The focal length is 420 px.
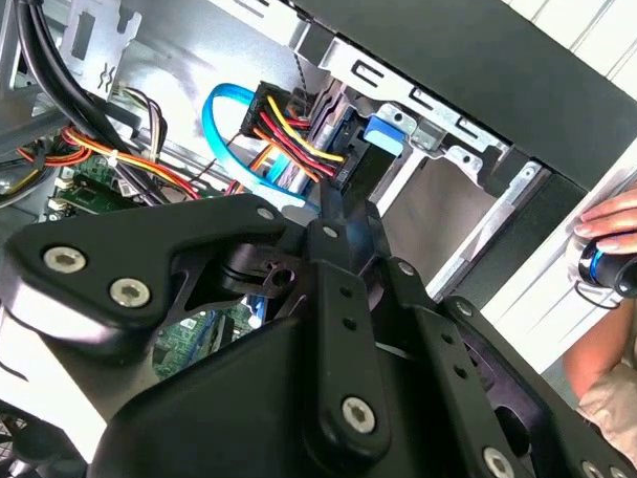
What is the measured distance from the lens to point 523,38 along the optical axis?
0.14m

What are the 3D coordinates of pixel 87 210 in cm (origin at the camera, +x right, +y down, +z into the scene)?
(-17.2, -2.1, 30.5)

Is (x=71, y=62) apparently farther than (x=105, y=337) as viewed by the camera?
Yes

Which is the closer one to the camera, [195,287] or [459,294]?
[195,287]

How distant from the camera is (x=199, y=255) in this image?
9.1cm

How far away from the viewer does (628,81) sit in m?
0.32

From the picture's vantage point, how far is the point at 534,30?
141 mm

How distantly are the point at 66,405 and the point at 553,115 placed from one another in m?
0.17

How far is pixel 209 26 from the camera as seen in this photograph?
0.29 metres

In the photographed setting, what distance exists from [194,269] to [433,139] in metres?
0.12

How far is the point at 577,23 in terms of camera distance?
300 millimetres

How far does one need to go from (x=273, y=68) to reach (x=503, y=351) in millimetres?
262

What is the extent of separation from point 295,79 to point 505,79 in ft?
0.62

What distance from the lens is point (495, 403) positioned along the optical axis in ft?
0.34

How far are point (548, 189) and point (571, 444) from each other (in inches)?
4.52

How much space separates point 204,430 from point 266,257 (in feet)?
0.18

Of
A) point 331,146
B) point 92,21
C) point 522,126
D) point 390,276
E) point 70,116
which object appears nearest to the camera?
point 390,276

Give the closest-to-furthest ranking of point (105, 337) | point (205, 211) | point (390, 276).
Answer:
point (105, 337) → point (205, 211) → point (390, 276)

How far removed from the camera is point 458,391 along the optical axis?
78 mm

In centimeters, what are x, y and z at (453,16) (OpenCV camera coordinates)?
(4.5, -7.5, 13.9)

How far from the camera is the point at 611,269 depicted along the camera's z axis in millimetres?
355

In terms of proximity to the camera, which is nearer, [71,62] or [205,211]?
[205,211]

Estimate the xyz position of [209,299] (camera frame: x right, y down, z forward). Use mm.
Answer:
(-28, 15, 105)
